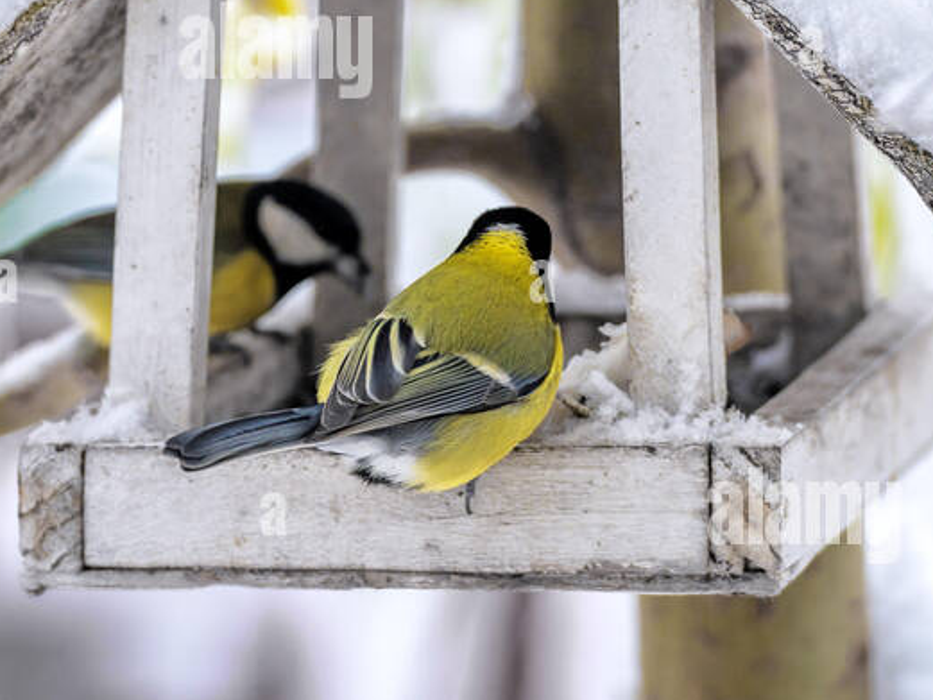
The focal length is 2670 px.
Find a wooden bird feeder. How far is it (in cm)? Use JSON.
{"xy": [663, 224], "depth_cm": 58.3}
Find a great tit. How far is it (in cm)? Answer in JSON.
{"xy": [242, 255], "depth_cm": 73.8}
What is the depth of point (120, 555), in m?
0.592
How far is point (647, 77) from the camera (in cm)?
58.6
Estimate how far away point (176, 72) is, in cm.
61.2
